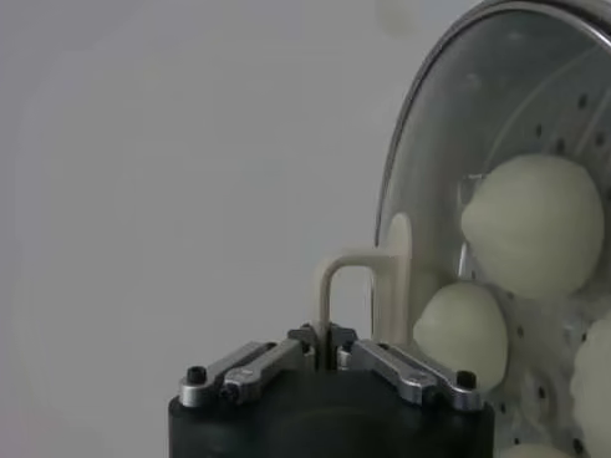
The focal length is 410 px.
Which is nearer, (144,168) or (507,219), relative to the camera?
(507,219)

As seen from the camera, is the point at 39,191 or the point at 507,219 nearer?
the point at 507,219

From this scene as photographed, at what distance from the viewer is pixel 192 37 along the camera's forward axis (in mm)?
496

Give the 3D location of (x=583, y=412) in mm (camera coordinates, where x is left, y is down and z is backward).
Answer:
(-103, 68, -150)

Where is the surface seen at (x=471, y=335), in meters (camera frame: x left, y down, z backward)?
(-0.108, 0.070, -0.267)

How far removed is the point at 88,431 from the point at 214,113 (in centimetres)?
42.6

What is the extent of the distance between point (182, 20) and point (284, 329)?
0.40 m

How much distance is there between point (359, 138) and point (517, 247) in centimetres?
34.0

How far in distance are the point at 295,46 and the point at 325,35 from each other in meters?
0.04

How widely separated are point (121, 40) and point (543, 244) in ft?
1.66

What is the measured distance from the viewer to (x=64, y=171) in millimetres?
496

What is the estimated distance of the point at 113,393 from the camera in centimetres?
50.9

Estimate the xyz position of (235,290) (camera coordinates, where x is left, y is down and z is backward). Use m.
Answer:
(0.088, 0.078, -0.517)

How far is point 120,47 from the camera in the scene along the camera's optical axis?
1.611 ft

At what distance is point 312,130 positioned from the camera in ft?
1.69

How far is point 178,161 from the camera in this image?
0.50 m

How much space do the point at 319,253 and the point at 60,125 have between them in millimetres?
354

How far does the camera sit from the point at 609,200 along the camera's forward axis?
7.72 inches

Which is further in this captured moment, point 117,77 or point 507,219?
point 117,77

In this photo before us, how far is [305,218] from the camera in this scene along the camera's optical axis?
1.702ft

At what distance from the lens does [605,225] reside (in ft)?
0.64
